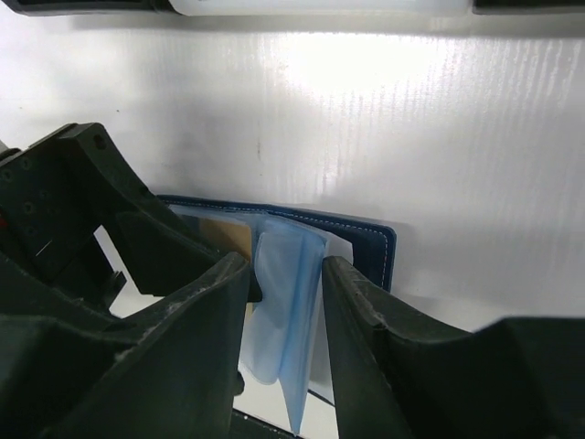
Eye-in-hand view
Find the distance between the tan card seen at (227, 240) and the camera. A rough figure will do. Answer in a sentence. The depth is 21 centimetres.
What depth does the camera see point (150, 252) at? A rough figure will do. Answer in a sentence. It's about 19 centimetres away.
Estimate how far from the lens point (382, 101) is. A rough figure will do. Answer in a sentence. Point (382, 101) sits about 16 centimetres away.
